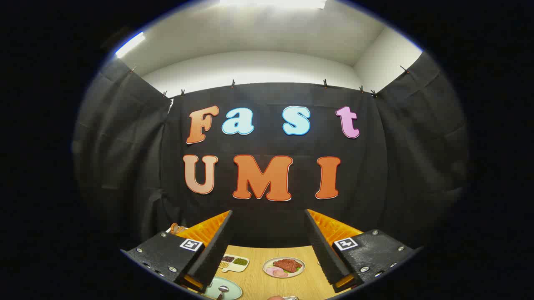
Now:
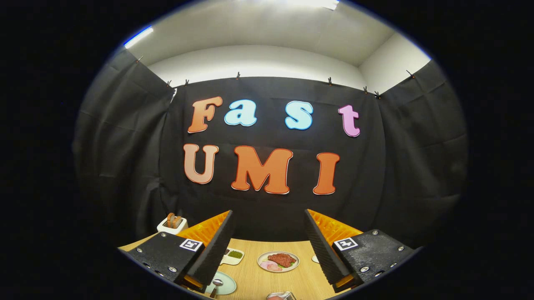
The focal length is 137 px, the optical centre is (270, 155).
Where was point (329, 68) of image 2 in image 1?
[324, 70]
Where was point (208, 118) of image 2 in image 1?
[206, 128]
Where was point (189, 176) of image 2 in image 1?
[190, 187]
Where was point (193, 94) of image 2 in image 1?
[190, 104]
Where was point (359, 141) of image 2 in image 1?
[359, 142]
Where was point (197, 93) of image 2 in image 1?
[193, 103]
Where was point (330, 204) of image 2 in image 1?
[333, 208]
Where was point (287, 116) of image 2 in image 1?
[284, 122]
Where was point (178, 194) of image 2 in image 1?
[181, 205]
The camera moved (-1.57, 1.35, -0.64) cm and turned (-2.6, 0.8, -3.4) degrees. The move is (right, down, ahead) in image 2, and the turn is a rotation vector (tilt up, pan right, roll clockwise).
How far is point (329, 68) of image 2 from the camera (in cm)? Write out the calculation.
Same point in image 1: (324, 70)
Lens distortion: too large to triangulate
Depth by eye ~ 105.6 cm
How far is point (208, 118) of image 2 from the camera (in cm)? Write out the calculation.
Same point in image 1: (206, 128)
Lens distortion: too large to triangulate
Depth by eye ~ 90.6 cm
